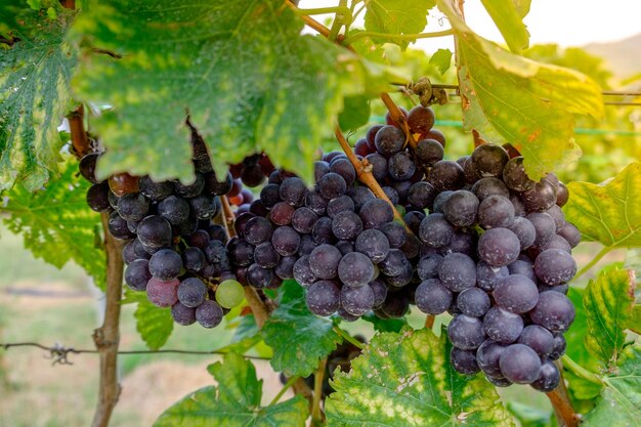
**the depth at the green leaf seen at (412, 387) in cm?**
~48.4cm

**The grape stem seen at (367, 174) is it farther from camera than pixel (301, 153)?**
yes

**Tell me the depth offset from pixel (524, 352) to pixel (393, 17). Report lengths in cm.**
~9.9cm

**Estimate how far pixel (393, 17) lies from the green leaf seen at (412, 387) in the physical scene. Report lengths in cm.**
~20.6cm

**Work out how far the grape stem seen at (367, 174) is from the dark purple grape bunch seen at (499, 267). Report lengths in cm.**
~8.6cm

